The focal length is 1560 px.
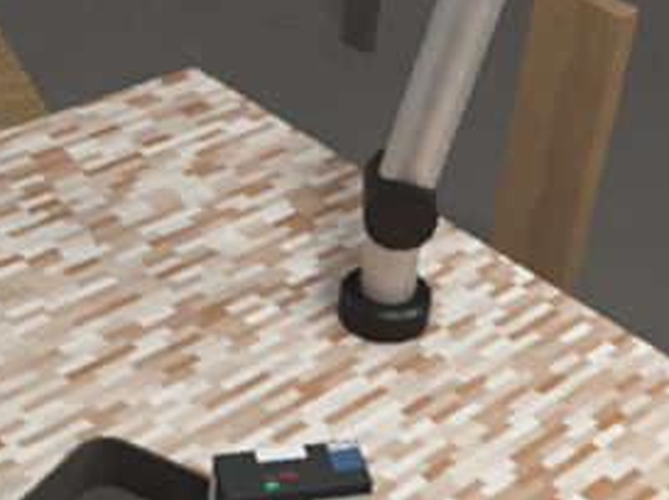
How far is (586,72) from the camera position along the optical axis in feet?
7.30

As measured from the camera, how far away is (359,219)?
4.997ft

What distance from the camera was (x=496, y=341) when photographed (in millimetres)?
1381

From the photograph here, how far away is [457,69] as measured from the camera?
122.7cm

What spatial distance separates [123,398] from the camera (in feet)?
4.17
